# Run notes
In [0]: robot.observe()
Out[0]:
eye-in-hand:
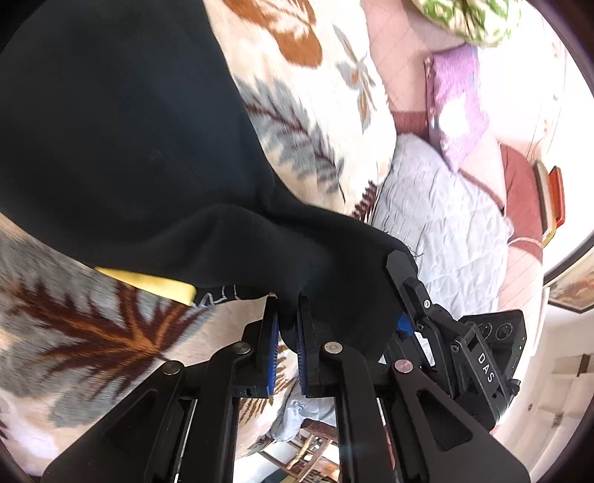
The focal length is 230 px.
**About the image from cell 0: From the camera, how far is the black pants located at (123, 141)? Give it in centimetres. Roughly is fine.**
8 cm

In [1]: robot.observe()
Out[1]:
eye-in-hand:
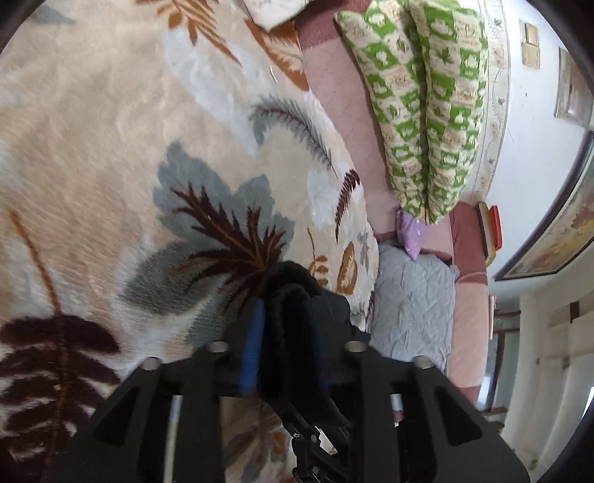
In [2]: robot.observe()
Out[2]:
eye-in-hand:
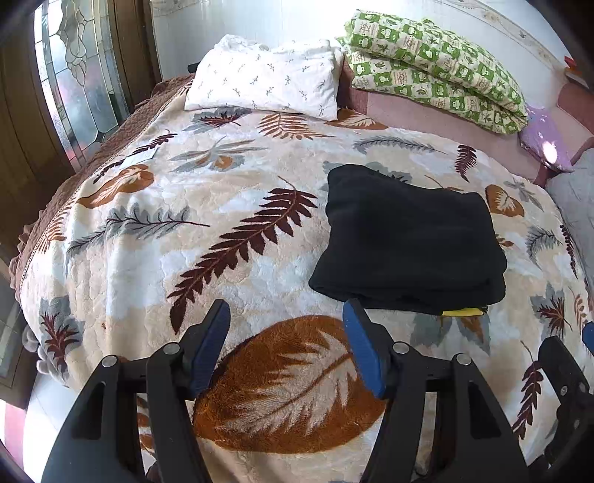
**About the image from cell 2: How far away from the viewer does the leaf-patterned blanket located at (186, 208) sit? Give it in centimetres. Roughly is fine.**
26 cm

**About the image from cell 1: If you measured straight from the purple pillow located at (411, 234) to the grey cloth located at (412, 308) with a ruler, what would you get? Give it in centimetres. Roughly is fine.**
25 cm

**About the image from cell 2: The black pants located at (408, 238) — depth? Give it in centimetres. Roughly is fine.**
18 cm

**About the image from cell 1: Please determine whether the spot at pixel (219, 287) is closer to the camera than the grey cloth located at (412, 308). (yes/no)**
yes

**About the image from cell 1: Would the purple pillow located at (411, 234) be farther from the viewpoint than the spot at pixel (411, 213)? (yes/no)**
yes

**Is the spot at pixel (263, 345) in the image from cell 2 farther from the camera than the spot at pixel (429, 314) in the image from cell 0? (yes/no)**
yes

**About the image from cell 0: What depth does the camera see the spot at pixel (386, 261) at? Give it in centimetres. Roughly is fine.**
14 cm

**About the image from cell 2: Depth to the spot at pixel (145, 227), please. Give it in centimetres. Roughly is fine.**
24 cm

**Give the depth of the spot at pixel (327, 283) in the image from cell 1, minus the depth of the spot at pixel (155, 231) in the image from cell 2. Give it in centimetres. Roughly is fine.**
9 cm

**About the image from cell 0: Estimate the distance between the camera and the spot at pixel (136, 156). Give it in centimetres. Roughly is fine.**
8 cm

